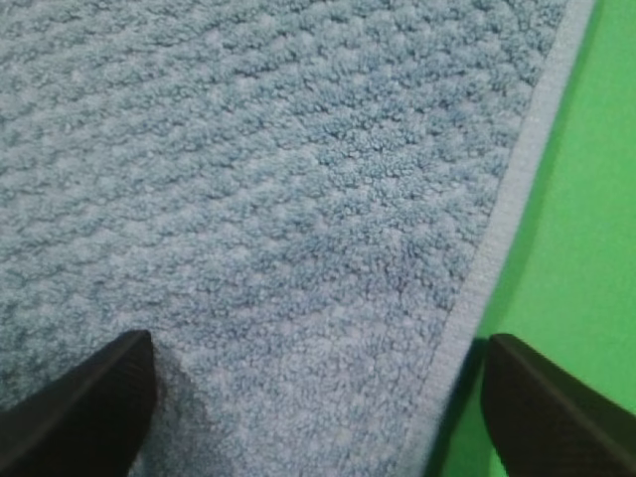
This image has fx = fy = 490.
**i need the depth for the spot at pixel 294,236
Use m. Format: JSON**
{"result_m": 0.135}

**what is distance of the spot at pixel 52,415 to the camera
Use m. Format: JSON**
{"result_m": 0.081}

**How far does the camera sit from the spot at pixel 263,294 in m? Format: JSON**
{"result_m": 0.134}

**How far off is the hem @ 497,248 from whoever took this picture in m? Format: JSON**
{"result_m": 0.133}

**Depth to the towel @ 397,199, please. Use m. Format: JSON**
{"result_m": 0.136}

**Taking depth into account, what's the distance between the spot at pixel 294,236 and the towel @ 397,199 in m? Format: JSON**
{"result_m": 0.030}

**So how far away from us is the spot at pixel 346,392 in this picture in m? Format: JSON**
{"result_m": 0.132}

